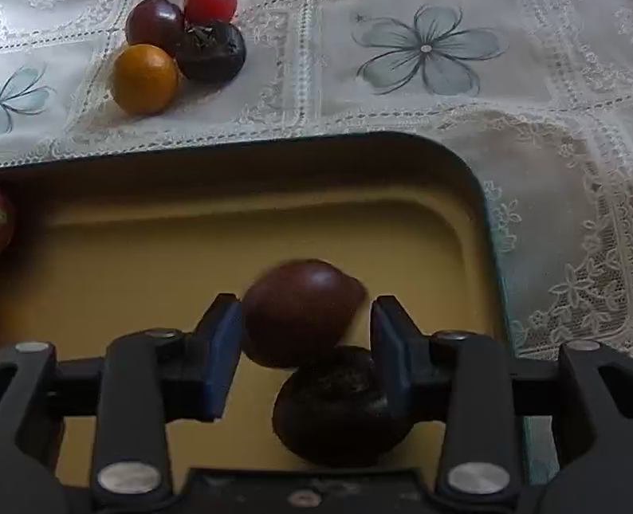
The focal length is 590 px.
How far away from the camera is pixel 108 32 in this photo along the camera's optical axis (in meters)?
0.366

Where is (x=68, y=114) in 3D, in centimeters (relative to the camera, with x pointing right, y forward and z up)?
(-15.0, 33.0, 8.2)

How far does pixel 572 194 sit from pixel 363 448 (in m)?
0.123

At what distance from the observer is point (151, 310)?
24.1cm

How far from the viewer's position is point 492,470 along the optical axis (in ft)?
0.202

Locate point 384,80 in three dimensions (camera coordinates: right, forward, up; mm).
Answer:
(35, 294, 90)

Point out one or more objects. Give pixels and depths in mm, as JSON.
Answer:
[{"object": "dark plum", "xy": [303, 314], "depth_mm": 135}, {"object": "wrinkled black fruit", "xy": [340, 405], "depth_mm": 177}]

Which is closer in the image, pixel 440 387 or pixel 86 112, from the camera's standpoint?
pixel 440 387

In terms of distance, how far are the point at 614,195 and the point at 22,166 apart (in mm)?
255

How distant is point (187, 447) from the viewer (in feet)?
0.683

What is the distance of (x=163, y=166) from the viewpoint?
24.7 centimetres

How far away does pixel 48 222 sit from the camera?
0.270 m

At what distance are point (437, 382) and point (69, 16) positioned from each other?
40.5 centimetres

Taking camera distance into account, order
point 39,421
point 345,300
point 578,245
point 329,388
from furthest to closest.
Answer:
point 578,245
point 329,388
point 345,300
point 39,421

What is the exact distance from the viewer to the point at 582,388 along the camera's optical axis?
75 mm

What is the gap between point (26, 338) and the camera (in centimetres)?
24.1

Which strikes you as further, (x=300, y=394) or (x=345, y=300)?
(x=300, y=394)

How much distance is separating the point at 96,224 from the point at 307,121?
0.370 feet
